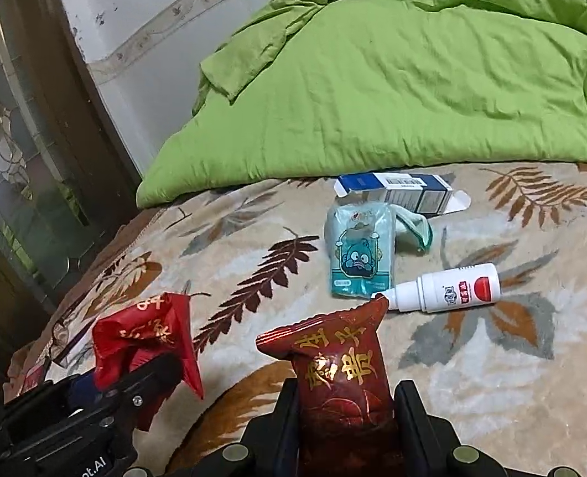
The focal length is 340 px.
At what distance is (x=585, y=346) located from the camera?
14.8cm

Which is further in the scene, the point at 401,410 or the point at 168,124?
the point at 168,124

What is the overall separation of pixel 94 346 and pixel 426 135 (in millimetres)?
459

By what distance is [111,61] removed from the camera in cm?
101.3

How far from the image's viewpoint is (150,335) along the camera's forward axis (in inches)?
6.15

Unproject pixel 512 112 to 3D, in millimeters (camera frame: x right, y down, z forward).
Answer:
(305, -202, 399)

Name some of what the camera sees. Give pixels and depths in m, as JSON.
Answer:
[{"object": "dark red snack pouch", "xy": [342, 389], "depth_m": 0.094}, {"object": "white bottle", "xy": [447, 289], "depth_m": 0.219}, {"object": "teal cartoon sachet", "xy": [358, 256], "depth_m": 0.273}, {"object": "green duvet", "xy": [436, 73], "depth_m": 0.473}, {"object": "blue-white carton", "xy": [397, 192], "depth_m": 0.301}]

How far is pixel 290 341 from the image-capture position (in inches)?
4.20

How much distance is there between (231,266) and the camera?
385mm

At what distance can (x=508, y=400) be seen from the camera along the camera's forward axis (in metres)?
0.148

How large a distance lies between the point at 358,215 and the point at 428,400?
0.158 m

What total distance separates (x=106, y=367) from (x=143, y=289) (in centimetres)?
32.1

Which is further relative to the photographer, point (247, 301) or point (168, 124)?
point (168, 124)

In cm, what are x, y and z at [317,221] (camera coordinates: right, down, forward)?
(2.9, -2.2, 42.1)

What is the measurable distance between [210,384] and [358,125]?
41.2cm

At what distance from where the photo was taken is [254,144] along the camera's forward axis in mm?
584

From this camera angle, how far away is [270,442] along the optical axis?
7.4cm
